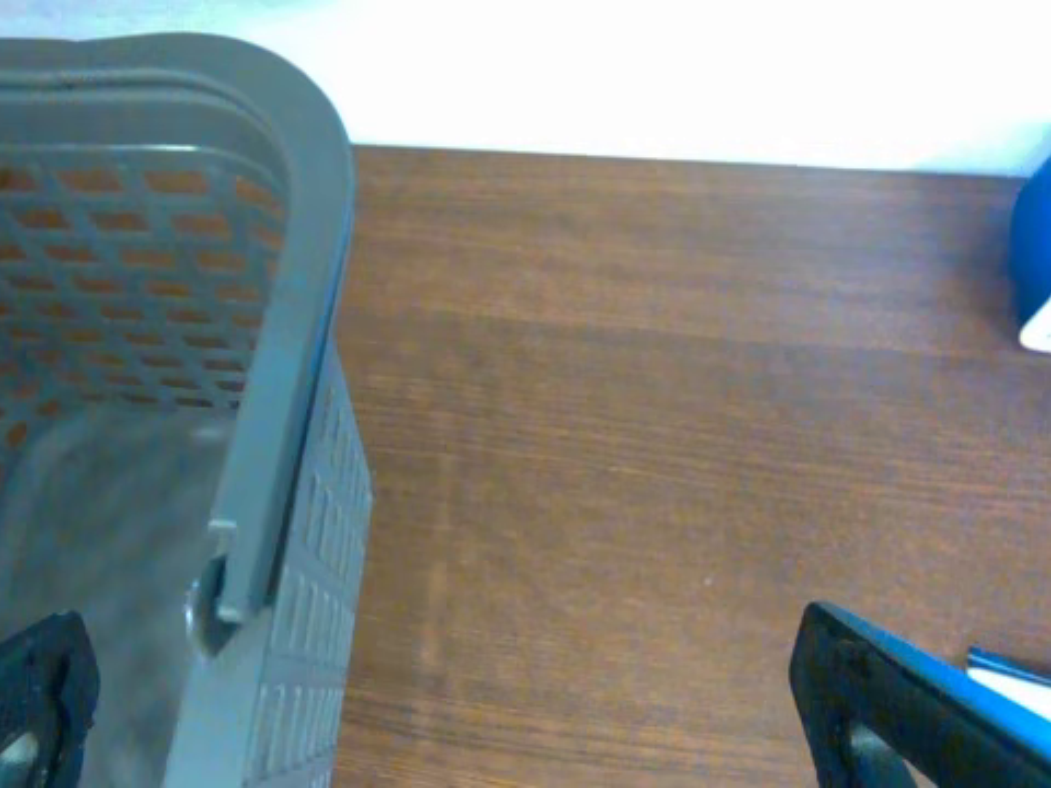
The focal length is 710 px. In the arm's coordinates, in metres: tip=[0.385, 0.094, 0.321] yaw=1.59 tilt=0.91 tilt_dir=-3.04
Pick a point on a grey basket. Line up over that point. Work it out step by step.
Grey basket: pixel (49, 211)
Going straight down, the gripper lands at: (513, 714)
Gap right in the picture ≈ -0.200 m
Gap up in the picture ≈ 0.206 m
Picture right, in the arm's axes = (cos(yaw), sin(yaw)) = (cos(1.59), sin(1.59)) = (-0.019, 1.000)
Picture up, in the arm's axes = (-sin(yaw), cos(yaw)) = (-1.000, -0.019)
Move = gap right × picture right + gap up × picture up = -0.200 × (-0.019, 1.000) + 0.206 × (-1.000, -0.019) = (-0.202, -0.204) m
Target = tip + move = (0.385, 0.094) + (-0.202, -0.204) = (0.183, -0.110) m
Length of the move = √((-0.202)² + (-0.204)²) = 0.287 m
Lined up to begin with (within 0.02 m)? 0.287 ≥ 0.02, so no
